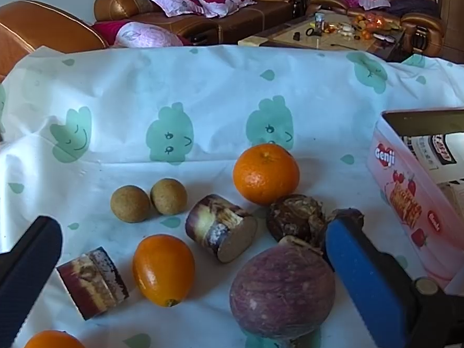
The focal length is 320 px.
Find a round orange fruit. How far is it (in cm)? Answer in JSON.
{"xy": [267, 175], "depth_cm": 20.9}
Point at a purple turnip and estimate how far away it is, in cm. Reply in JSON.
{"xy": [281, 295], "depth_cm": 11.6}
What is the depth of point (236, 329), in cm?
14.1
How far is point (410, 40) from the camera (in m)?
2.585
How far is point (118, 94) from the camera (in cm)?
30.5
